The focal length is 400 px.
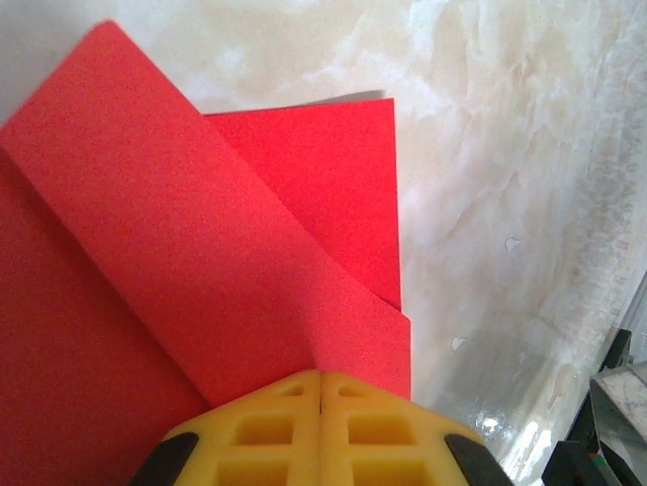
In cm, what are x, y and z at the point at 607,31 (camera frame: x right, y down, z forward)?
(16.1, -11.9, 21.8)

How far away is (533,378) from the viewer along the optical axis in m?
0.226

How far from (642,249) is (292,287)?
0.531 m

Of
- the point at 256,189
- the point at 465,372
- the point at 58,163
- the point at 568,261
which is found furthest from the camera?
the point at 568,261

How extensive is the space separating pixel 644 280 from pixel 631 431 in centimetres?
53.8

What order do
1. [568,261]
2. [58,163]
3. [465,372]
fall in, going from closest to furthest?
1. [58,163]
2. [465,372]
3. [568,261]

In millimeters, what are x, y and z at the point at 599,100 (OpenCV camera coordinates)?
(166, -85, 231)

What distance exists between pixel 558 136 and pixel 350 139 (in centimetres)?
15.4

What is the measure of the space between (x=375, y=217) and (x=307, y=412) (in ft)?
0.151

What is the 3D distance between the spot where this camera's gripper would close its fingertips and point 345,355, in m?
0.010

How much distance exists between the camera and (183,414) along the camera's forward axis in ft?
0.238

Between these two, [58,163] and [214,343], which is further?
[214,343]

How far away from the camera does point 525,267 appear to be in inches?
7.32

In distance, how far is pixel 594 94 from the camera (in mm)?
222

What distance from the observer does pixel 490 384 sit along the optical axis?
180mm

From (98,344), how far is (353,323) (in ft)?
0.180

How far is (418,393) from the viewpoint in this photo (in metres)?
0.133

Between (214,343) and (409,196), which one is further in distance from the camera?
(409,196)

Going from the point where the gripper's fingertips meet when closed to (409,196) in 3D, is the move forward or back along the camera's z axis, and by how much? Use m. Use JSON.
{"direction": "forward", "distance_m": 0.017}

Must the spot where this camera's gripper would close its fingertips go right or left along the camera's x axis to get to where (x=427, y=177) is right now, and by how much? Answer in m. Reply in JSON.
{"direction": "right", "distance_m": 0.031}

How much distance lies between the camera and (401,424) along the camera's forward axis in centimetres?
7.0

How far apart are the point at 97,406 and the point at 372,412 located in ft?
0.151

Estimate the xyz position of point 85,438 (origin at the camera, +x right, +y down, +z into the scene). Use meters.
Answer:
(-0.036, 0.030, 0.062)

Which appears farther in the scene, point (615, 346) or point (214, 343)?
point (615, 346)

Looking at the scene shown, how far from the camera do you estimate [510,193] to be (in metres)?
0.160

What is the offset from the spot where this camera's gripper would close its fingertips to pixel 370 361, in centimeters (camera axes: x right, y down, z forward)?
(1.3, -0.5, 0.8)

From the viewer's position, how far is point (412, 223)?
0.374 ft
